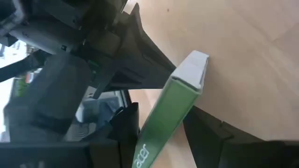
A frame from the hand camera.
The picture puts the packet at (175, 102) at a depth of 7.0 centimeters.
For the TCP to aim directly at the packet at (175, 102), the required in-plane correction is 0.2 centimeters right and 2.3 centimeters up.
